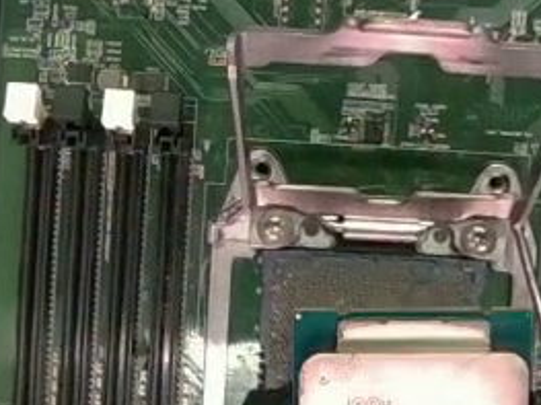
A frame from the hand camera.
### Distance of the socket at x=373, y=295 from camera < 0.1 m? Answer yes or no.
No

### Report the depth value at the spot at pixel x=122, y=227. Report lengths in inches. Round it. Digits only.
8

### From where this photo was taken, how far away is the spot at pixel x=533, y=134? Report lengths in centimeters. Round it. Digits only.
19

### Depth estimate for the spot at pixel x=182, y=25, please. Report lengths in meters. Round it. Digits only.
0.19

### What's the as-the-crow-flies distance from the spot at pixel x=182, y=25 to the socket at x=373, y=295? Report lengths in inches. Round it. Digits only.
3

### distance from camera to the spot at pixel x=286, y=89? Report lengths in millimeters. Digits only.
191

